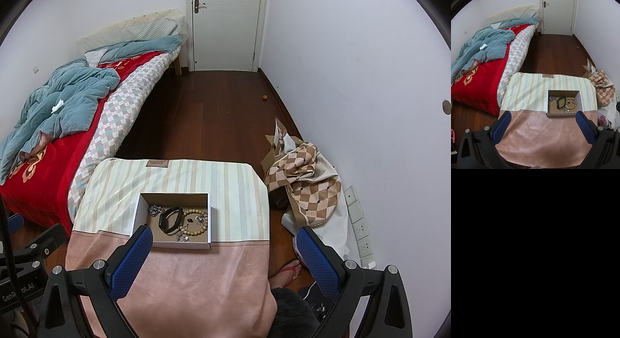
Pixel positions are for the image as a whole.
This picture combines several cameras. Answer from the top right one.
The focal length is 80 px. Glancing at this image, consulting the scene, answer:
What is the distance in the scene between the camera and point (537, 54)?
1400mm

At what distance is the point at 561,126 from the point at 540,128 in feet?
0.35

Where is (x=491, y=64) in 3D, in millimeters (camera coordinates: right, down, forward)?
(-375, -172, 595)

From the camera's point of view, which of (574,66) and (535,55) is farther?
(535,55)

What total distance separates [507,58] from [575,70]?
999 millimetres

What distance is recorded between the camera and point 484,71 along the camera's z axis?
0.56m

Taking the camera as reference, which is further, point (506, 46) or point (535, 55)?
point (535, 55)

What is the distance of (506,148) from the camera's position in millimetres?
302

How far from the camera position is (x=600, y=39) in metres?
0.76

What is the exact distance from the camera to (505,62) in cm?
60.9

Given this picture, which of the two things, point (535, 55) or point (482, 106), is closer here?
point (482, 106)

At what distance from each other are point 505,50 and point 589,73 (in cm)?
96.7

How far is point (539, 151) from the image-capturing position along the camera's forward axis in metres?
0.29

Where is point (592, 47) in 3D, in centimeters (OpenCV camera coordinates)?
(99.4, -69.1, 104.5)

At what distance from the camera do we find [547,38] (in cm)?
179.0

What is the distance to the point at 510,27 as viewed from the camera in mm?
1311

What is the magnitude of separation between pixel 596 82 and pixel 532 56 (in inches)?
43.48
